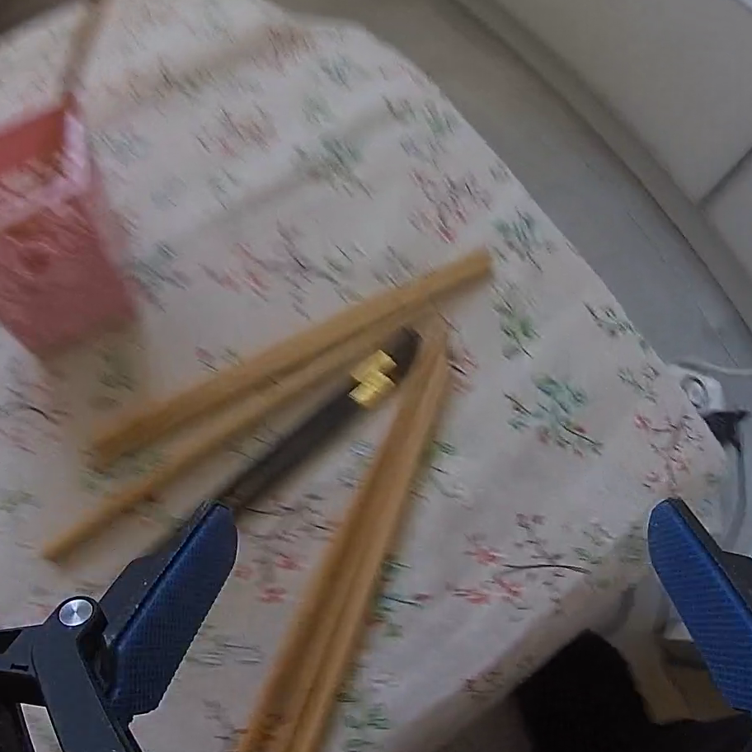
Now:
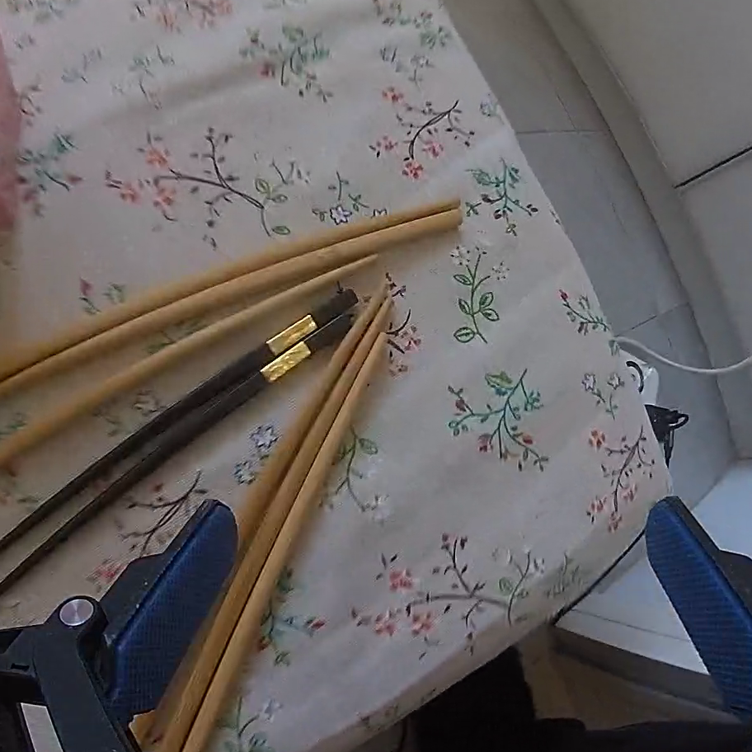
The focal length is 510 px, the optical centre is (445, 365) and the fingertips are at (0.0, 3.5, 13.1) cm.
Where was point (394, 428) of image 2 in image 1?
[465, 432]
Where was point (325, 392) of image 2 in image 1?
[406, 411]
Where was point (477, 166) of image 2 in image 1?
[497, 220]
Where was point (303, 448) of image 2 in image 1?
[391, 454]
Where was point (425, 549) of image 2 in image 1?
[505, 528]
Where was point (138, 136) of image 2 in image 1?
[226, 239]
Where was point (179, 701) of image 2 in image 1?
[298, 678]
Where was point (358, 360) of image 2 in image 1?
[427, 382]
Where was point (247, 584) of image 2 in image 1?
[357, 567]
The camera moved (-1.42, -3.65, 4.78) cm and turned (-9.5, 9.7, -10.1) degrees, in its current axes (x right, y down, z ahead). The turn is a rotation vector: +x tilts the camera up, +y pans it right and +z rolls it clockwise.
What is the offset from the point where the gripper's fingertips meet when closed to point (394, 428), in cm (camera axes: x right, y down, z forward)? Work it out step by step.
Match in image 1: (465, 432)
Lens distortion: small
Corrected for the turn = (465, 432) rotated by (9.5, -9.7, 10.1) degrees = (374, 342)
Shift in y = 342 - 428 = -86 px
Pixels from centre = 342 - 365 = -23 px
Depth = (focal length * move down - pixels from centre * move ahead) / shift = (510 * (-3.65) - (-23) * 4.78) / (-86) = (-1861.5 - (-109.94)) / (-86) = -1751.56 / (-86) = 20.4 cm
Right of the camera = (x - centre x) * depth / focal length = (394 - 445) * 20.4 / 510 = -2.0 cm
Down from the camera = (y - centre y) * depth / focal length = (428 - 365) * 20.4 / 510 = 2.5 cm
From the fingertips = (right, down, depth) - fingertips = (-2.0, 2.5, 20.4) - (0.0, 3.5, 13.1) = (-2.0, -1.0, 7.3) cm
Is that point where the fingertips would close? no
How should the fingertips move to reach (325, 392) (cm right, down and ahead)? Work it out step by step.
Match in image 1: (406, 411)
Lens distortion: small
Corrected for the turn = (406, 411) rotated by (9.5, -9.7, 10.1) degrees = (317, 311)
Shift in y = 311 - 392 = -81 px
Pixels from centre = 311 - 365 = -54 px
Depth = (focal length * move down - pixels from centre * move ahead) / shift = (510 * (-3.65) - (-54) * 4.78) / (-81) = (-1861.5 - (-258.12)) / (-81) = -1603.38 / (-81) = 19.8 cm
Right of the camera = (x - centre x) * depth / focal length = (325 - 445) * 19.8 / 510 = -4.7 cm
Down from the camera = (y - centre y) * depth / focal length = (392 - 365) * 19.8 / 510 = 1.0 cm
From the fingertips = (right, down, depth) - fingertips = (-4.7, 1.0, 19.8) - (0.0, 3.5, 13.1) = (-4.7, -2.5, 6.7) cm
Is that point where the fingertips would close? no
